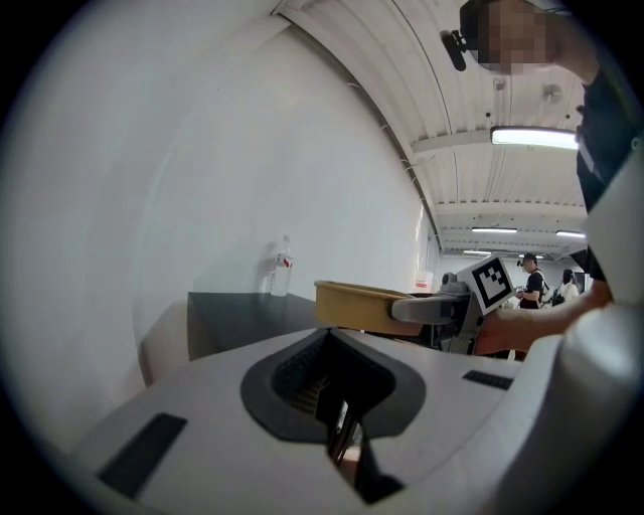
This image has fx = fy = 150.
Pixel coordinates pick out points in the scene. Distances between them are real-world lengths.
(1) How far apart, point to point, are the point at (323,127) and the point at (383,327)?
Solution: 100.7 centimetres
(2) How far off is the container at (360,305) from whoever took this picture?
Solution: 17.5 centimetres
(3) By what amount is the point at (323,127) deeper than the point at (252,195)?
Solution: 22.5 centimetres
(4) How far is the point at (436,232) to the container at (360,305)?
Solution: 490.9 centimetres
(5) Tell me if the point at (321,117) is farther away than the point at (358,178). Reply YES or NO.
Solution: NO
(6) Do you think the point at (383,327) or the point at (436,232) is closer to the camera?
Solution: the point at (383,327)
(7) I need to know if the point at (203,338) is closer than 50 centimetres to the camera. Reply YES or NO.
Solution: YES
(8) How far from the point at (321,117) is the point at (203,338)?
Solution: 110.3 centimetres
